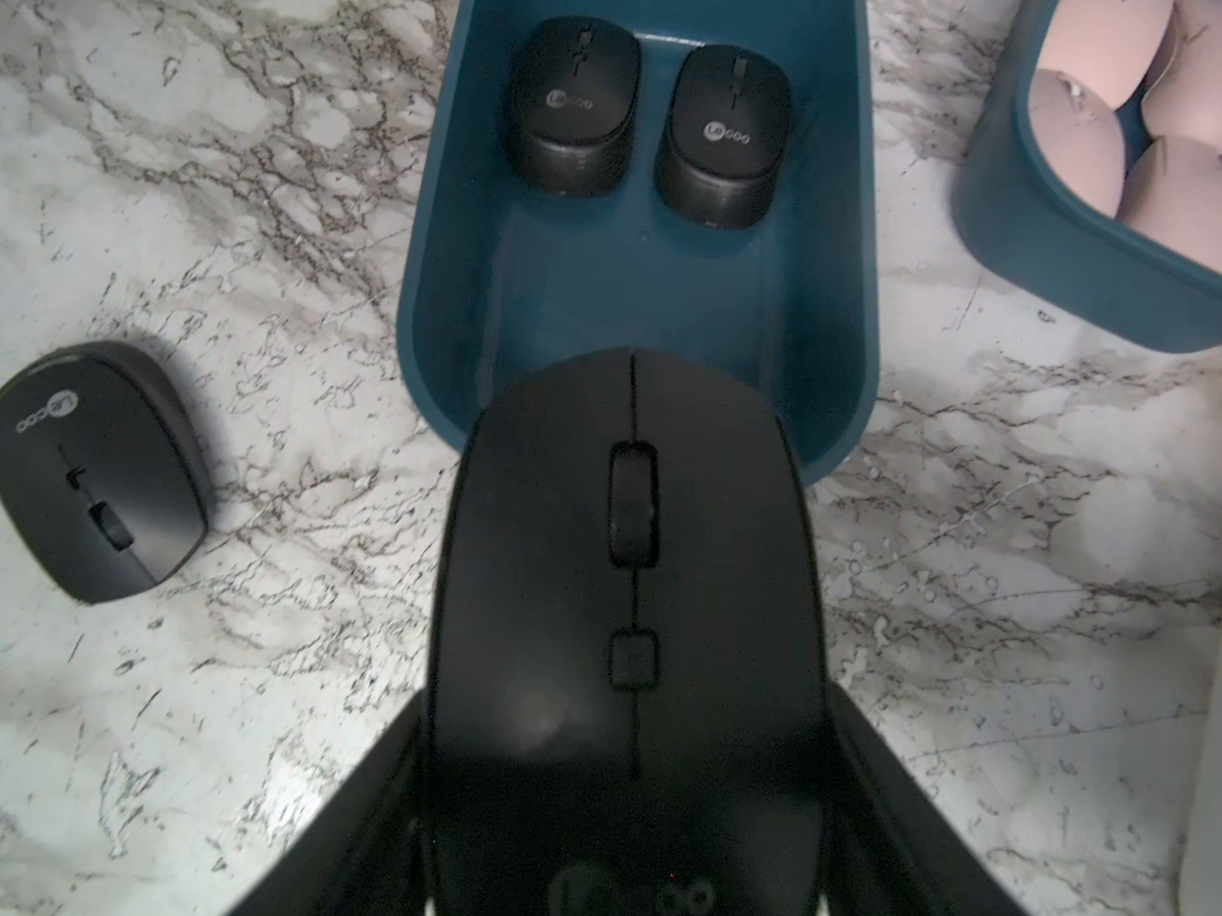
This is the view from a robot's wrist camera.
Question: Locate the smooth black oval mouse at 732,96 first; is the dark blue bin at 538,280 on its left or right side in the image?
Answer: Left

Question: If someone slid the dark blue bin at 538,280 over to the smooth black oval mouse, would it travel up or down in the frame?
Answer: Up

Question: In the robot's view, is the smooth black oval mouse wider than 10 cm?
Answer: No

